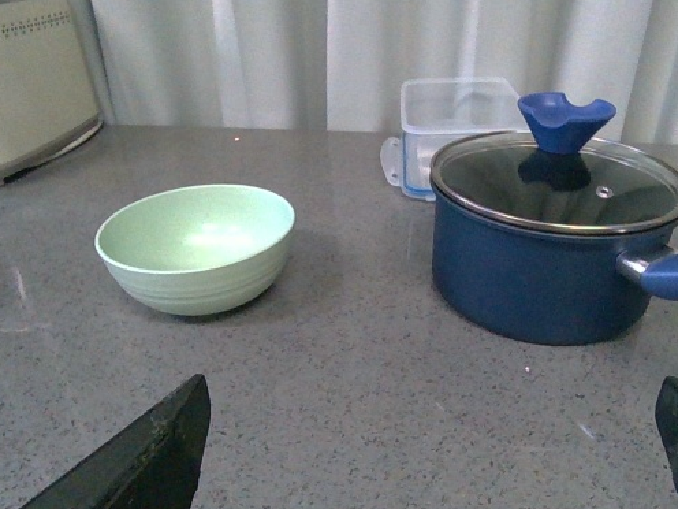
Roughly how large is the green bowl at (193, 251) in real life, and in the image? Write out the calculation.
Physical size ≈ 12.6 cm
Opposite edges: (97, 250), (289, 250)
Apparent size = 289 - 97 = 192 px
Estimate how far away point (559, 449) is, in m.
0.286
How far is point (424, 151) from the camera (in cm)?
54.7
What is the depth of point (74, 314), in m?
0.390
